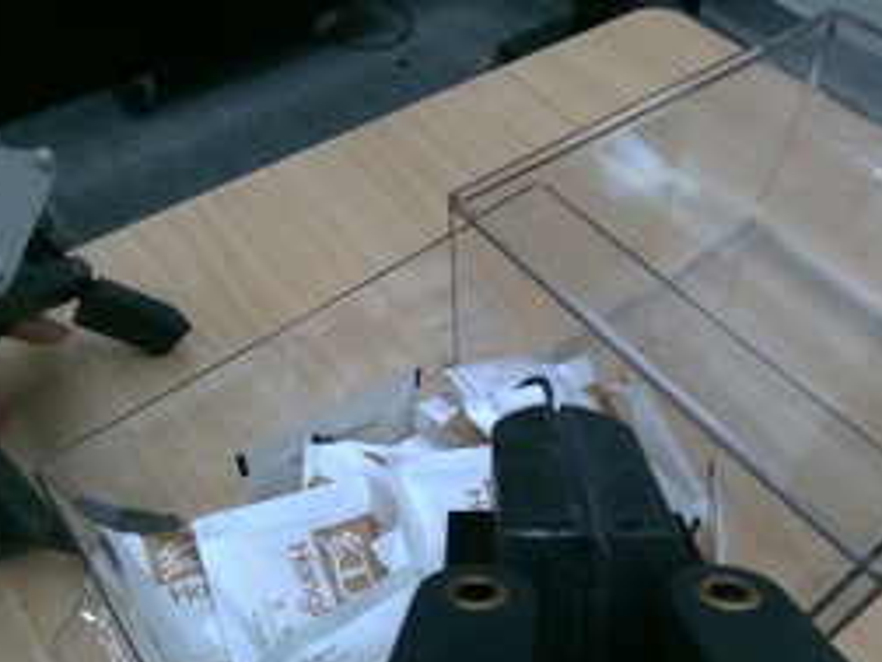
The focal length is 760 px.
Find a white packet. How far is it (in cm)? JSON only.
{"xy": [166, 586], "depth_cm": 20.9}
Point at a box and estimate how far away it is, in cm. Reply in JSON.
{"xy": [838, 250], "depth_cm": 35.7}
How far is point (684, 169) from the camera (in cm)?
30.5
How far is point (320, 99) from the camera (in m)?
1.33
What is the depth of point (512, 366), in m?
0.27
